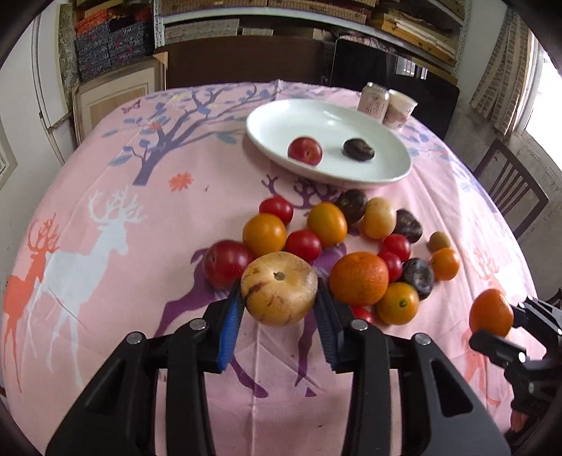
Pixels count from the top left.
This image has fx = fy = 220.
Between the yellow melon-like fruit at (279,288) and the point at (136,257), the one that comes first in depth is the yellow melon-like fruit at (279,288).
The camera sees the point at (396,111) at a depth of 0.373 meters.
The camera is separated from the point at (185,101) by 0.396 meters.
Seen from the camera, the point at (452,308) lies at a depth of 0.163 meters.
